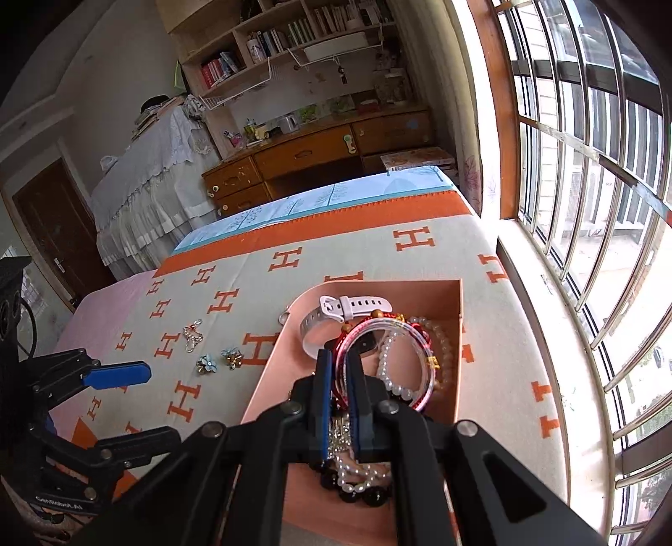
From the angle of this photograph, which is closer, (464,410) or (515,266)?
(464,410)

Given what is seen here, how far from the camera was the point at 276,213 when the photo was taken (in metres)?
0.500

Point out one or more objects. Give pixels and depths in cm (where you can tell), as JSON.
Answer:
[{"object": "white watch", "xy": [336, 318], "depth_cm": 17.4}, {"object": "wooden dresser", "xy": [318, 151], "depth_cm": 103.8}, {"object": "bookshelf", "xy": [293, 30]}]

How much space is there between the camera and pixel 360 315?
178 mm

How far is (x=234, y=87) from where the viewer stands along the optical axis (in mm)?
1139

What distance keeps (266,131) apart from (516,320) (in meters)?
1.638

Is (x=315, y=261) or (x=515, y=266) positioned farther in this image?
(x=515, y=266)

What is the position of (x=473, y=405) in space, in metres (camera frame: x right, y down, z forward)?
(0.096, 0.082, 0.149)

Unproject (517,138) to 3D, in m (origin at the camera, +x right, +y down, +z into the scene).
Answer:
(0.597, -0.499, 0.584)

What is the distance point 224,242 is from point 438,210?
402 millimetres

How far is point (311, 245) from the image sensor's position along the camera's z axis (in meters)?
0.361

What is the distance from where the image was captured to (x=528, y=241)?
2.284 feet

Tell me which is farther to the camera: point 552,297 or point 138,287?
point 138,287

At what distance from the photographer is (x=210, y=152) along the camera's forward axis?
1.297 meters

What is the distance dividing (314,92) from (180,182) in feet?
3.172

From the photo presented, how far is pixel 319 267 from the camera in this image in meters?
0.317

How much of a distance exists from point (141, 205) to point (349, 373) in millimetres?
1849

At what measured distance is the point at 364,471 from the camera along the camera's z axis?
134 mm
